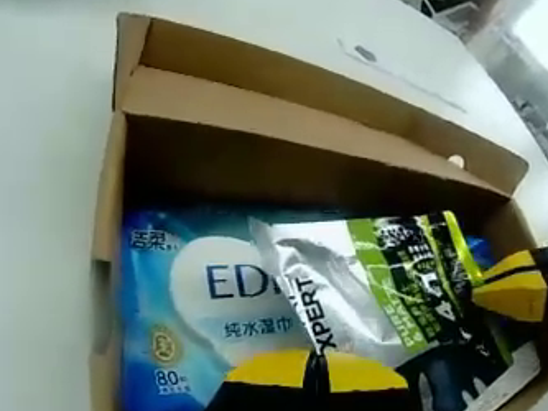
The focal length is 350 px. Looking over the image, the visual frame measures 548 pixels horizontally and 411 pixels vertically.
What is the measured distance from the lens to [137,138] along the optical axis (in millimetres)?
136

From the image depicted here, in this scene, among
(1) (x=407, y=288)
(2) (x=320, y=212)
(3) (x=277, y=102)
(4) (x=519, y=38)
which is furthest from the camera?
(4) (x=519, y=38)

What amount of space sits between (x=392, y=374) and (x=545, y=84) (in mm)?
4777

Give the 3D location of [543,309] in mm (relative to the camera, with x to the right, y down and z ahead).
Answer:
(152, 63, 148)

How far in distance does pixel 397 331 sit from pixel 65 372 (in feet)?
0.539

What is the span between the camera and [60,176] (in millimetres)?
192

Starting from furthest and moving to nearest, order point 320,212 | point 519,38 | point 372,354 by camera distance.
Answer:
point 519,38, point 320,212, point 372,354

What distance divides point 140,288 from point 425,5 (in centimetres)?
307.9

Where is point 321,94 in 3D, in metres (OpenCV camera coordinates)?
(0.043, -0.103, 0.310)

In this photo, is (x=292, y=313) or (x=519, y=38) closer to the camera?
(x=292, y=313)

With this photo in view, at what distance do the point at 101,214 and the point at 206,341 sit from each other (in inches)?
2.99

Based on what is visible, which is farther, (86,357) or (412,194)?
(412,194)

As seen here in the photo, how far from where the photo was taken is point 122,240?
0.154 metres

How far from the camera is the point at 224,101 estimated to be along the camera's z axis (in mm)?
203

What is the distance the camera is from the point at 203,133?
144 mm

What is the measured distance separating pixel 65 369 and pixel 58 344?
0.043 ft

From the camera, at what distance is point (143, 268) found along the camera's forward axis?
152 millimetres

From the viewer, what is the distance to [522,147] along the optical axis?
2.186 feet

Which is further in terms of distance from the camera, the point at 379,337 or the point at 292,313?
the point at 292,313

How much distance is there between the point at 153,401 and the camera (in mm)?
117

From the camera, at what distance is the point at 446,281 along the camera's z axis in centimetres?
17.5

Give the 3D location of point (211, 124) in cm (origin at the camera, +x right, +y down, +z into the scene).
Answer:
(-2.7, -3.4, 14.2)

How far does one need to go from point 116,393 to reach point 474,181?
257 millimetres
